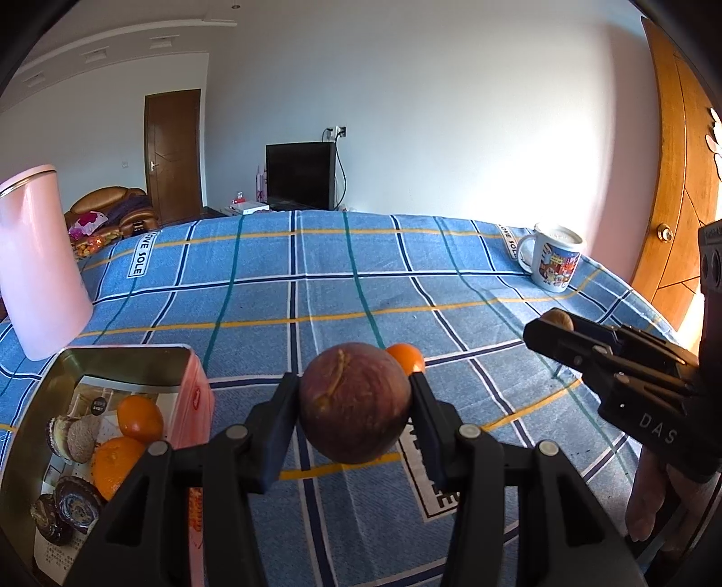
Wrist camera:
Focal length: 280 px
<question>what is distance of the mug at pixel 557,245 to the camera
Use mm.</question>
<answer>About 330 mm from the camera.</answer>
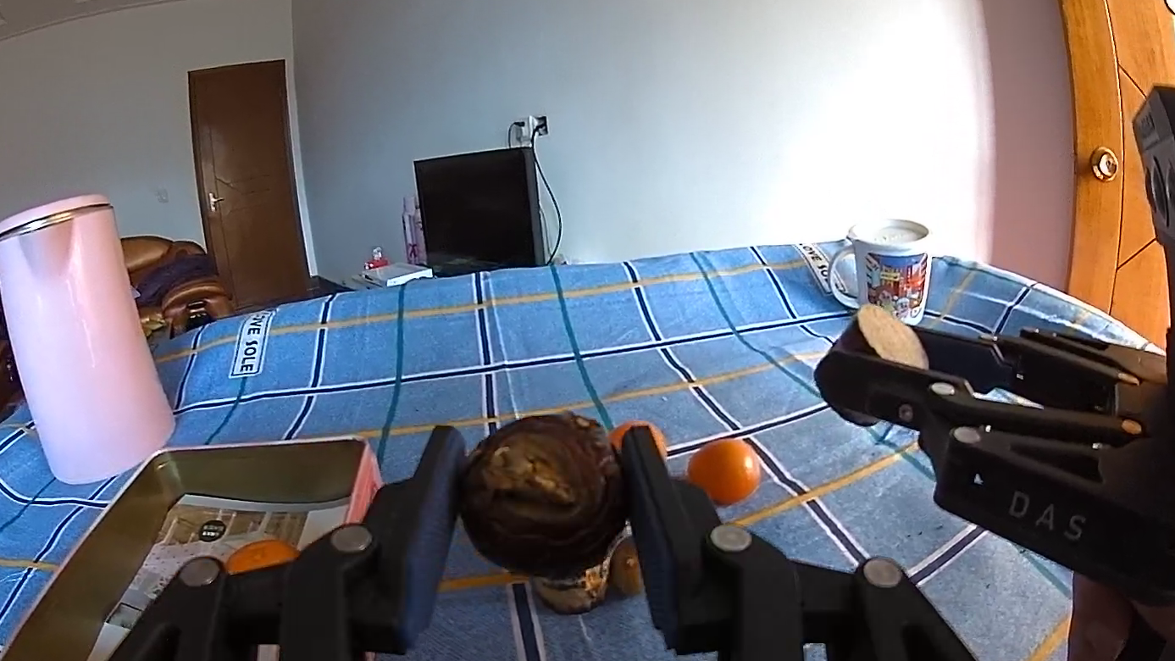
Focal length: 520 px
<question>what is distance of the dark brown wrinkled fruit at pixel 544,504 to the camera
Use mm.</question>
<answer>About 98 mm from the camera.</answer>
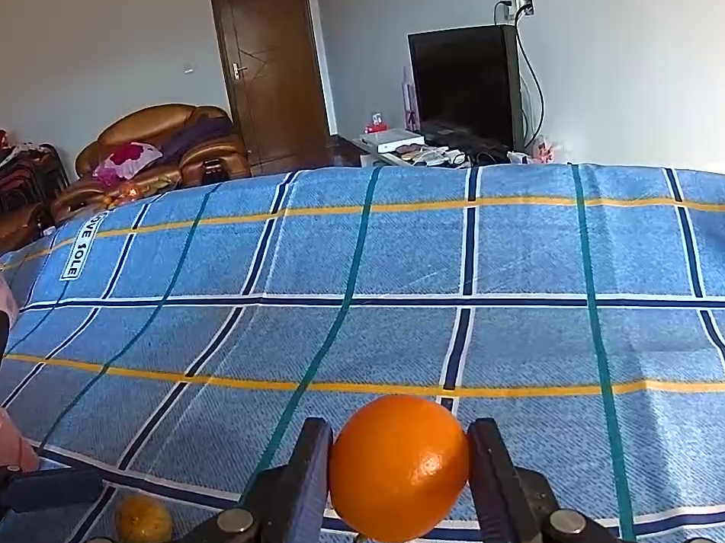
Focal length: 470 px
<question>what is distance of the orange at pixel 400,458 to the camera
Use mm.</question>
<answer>About 106 mm from the camera.</answer>
